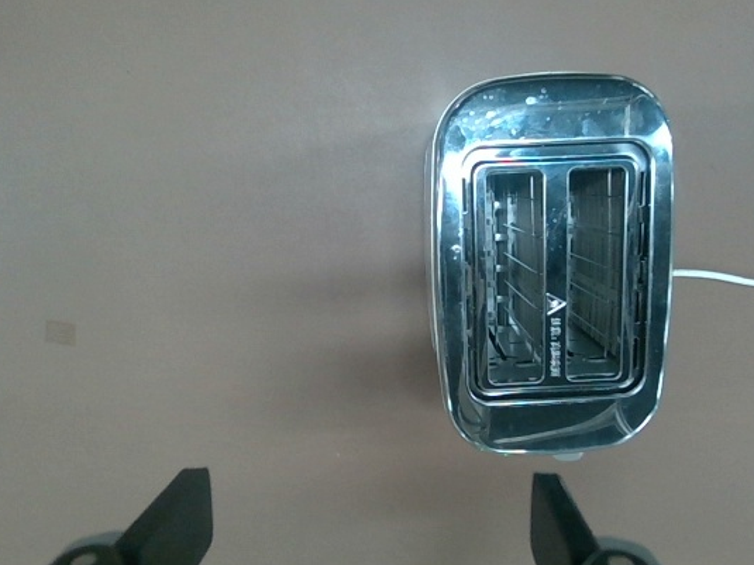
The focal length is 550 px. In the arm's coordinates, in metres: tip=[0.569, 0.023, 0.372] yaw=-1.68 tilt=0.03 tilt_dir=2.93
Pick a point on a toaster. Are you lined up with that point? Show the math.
Toaster: at (557, 297)
Where the gripper would land: (398, 290)
Error right in the image: about 0.106 m
Error up in the image: about 0.022 m
Image right, in the arm's axes = (cos(yaw), sin(yaw)) = (cos(-1.68), sin(-1.68)) = (-0.109, -0.994)
Image up, in the arm's axes = (-sin(yaw), cos(yaw)) = (0.994, -0.109)
Move = error right * image right + error up * image up = 0.106 * (-0.109, -0.994) + 0.022 * (0.994, -0.109) = (0.010, -0.108) m
Goal = tip + move = (0.569, 0.023) + (0.010, -0.108) = (0.579, -0.085) m
Length of the move = sqrt(0.010^2 + (-0.108)^2) = 0.108 m
Lined up (within 0.02 m)? 0.108 >= 0.02, so no
